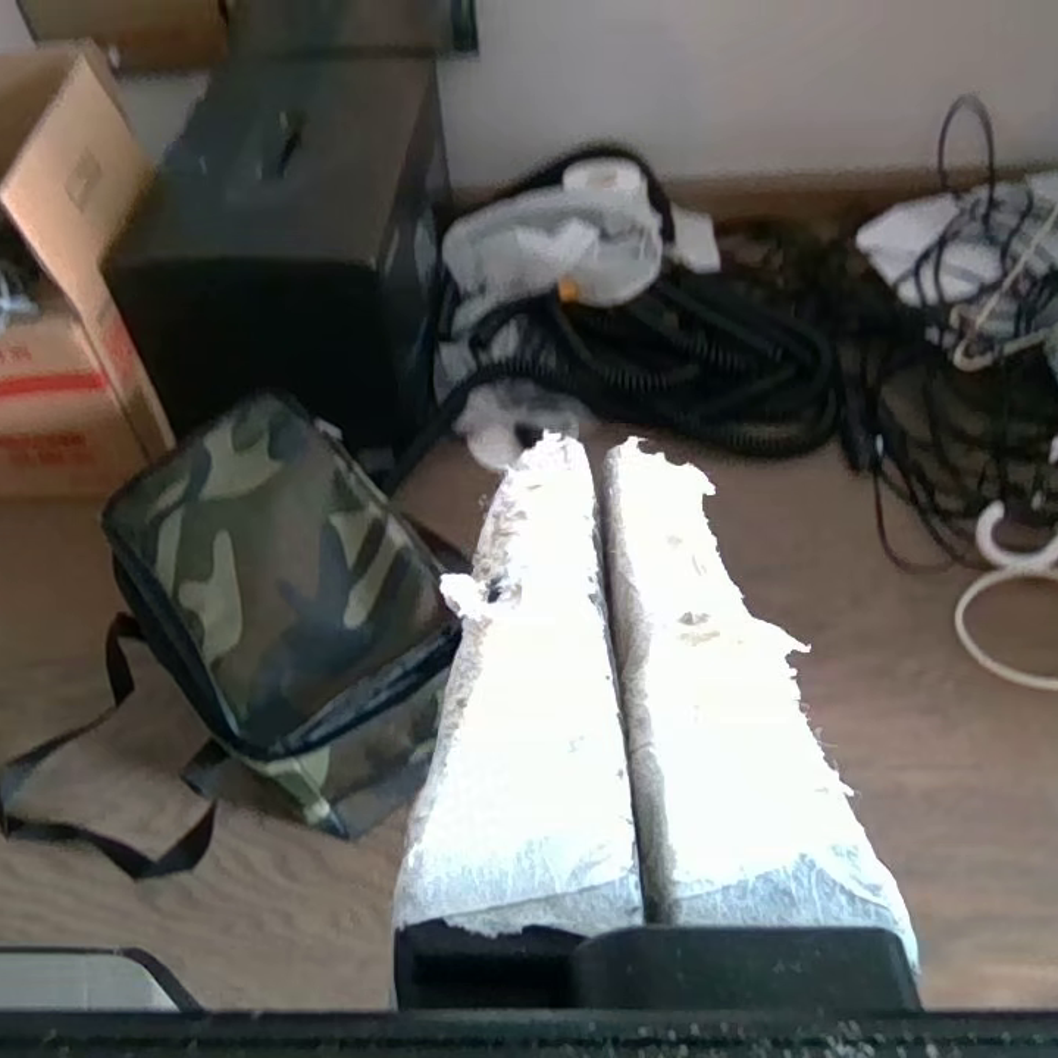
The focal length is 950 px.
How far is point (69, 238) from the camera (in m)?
0.817
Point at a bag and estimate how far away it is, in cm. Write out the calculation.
Pixel: (296, 626)
Edges: (172, 872), (342, 448)
Size in the image = √((342 - 172)² + (872 - 448)²) = 457 px
Physical size ≈ 34.9 cm
Depth = focal length × physical size / size in the image = 950 × 34.9 / 457 = 72.5 cm
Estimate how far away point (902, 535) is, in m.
0.898
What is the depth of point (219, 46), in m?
1.078
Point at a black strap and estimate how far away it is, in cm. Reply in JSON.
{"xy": [21, 828], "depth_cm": 77.5}
